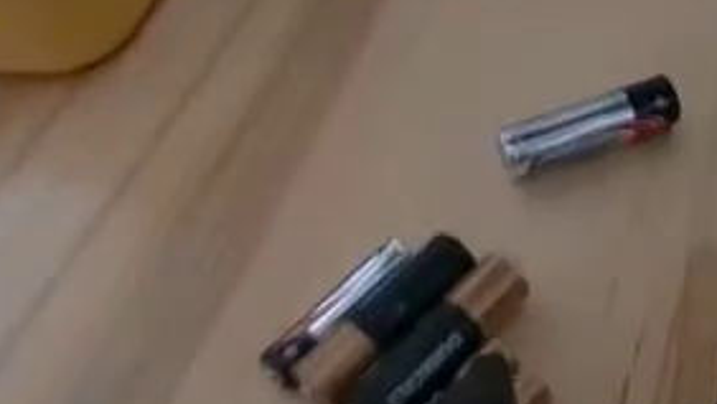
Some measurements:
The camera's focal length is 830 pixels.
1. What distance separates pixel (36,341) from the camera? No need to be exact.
about 22 centimeters
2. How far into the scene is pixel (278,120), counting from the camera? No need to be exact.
about 26 centimeters
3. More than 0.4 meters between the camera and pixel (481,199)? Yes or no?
no
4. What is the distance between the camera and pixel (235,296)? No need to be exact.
about 22 centimeters
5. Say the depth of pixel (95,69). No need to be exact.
about 30 centimeters
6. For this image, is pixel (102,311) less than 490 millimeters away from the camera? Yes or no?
yes
